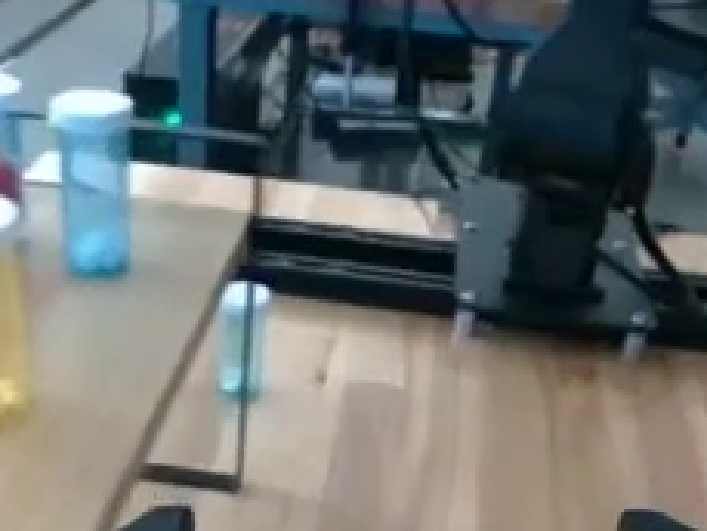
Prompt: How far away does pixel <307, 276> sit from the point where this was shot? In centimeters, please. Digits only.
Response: 65.6

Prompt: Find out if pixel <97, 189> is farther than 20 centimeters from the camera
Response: Yes.

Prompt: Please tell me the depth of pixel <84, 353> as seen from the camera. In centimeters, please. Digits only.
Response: 31.3

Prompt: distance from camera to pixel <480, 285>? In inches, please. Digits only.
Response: 25.3

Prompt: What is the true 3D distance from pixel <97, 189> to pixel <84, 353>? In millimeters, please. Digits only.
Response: 64

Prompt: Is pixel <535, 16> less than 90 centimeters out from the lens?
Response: No.

